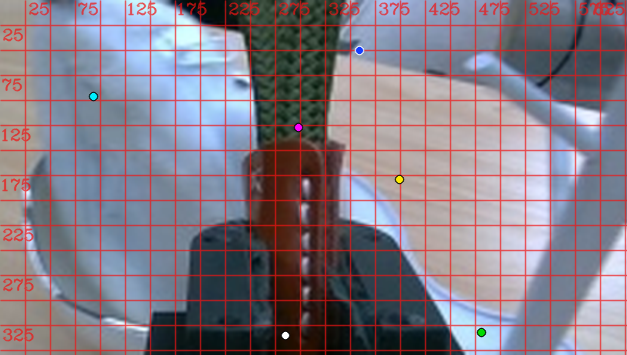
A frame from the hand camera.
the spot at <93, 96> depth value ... 8.6 inches
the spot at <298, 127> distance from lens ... 3.7 inches
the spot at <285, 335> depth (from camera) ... 3.5 inches
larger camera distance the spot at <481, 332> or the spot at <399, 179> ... The spot at <399, 179>
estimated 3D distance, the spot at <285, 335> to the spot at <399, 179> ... 13.1 inches
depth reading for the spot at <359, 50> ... 70.9 inches
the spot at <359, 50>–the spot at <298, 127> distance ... 68.5 inches
